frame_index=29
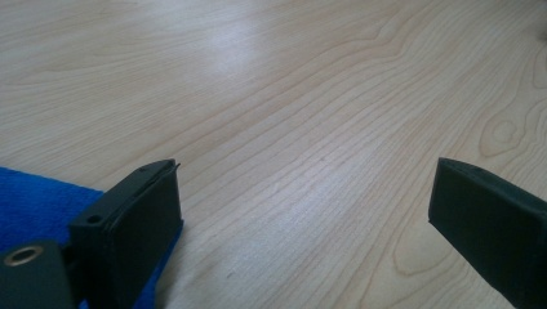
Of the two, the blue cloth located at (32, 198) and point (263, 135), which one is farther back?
Point (263, 135) is the farther one.

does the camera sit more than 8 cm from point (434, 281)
Yes.

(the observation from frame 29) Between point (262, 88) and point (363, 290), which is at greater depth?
That would be point (262, 88).

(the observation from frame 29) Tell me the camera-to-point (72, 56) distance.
The camera is 20.0 cm from point (72, 56).

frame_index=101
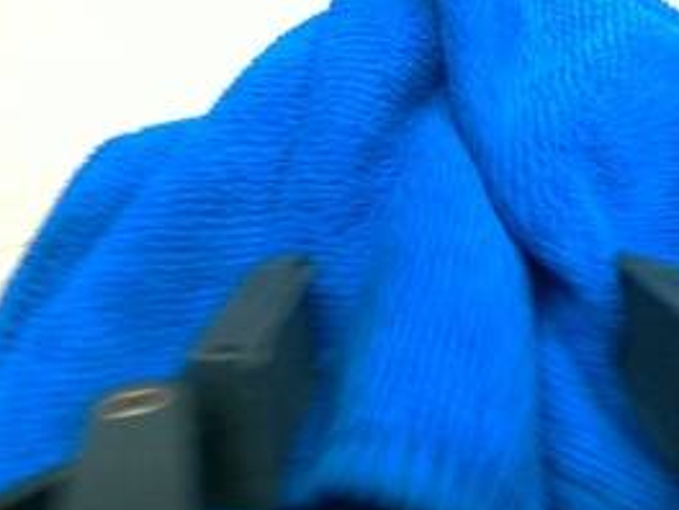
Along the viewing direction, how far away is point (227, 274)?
Looks like 10.3 cm.

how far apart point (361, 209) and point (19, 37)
Just about 12.5 cm.

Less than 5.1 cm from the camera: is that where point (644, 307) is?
No.

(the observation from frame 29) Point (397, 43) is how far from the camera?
The depth is 23.7 cm.

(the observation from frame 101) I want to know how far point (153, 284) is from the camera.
Roughly 10.1 cm from the viewpoint.

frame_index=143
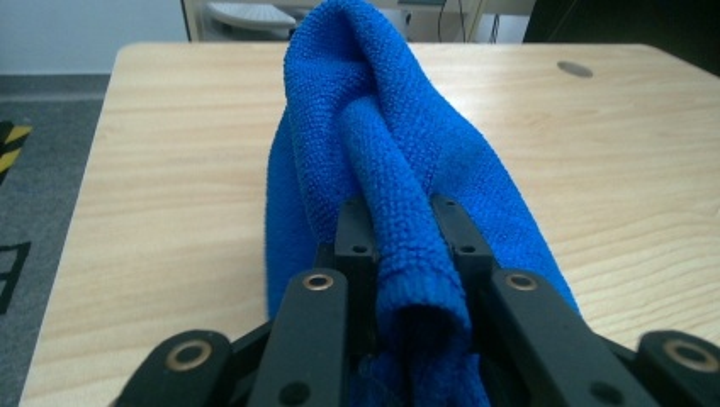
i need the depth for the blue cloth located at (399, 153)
10.3 cm, roughly.

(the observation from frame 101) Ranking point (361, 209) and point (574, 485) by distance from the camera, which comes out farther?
The more distant is point (361, 209).

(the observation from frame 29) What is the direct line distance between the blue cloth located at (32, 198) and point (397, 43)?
It comes to 26.6 cm.

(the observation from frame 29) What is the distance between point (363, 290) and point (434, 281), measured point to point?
About 3.5 cm apart.

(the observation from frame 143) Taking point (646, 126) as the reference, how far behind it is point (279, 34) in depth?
I'd say 143.8 cm.

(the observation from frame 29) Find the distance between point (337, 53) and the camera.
The depth is 22.2 cm.

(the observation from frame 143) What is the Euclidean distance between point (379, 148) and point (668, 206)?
Around 31.8 cm.

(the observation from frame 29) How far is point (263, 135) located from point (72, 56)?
Roughly 15.4 cm.

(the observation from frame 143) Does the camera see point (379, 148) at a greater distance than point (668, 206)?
No.

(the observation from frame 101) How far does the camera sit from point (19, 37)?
The camera is 16.7 cm from point (19, 37).

